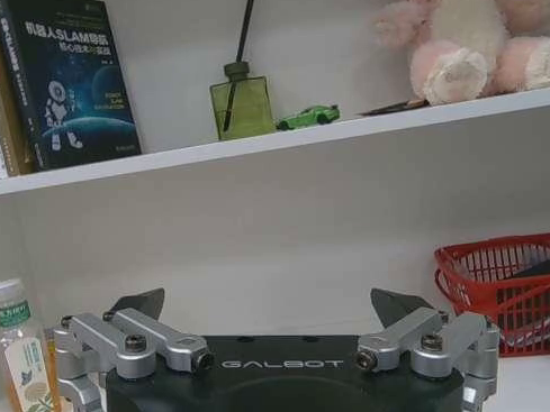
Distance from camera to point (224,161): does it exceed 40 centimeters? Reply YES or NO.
YES
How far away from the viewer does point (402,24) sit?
~59.5 centimeters
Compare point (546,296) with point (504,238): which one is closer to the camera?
point (546,296)
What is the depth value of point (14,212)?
~77.2 centimeters
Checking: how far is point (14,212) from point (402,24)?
~71.4 centimeters
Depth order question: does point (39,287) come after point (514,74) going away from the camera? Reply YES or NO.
YES
